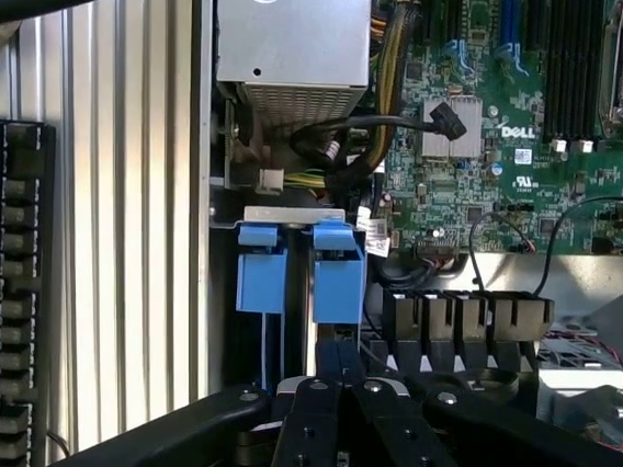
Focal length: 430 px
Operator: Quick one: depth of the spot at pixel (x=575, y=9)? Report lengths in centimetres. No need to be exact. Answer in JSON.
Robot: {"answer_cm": 33}
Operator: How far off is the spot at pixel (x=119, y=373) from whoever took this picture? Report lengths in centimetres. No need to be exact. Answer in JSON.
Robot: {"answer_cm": 35}
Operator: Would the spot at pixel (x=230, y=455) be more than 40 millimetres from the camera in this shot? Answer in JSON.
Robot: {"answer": true}
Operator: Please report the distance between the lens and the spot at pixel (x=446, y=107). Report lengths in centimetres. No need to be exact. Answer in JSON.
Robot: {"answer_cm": 28}
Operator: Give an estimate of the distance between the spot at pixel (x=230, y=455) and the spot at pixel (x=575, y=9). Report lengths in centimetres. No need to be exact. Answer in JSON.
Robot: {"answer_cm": 38}
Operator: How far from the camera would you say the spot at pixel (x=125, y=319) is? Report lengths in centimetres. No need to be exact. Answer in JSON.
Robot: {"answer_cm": 35}
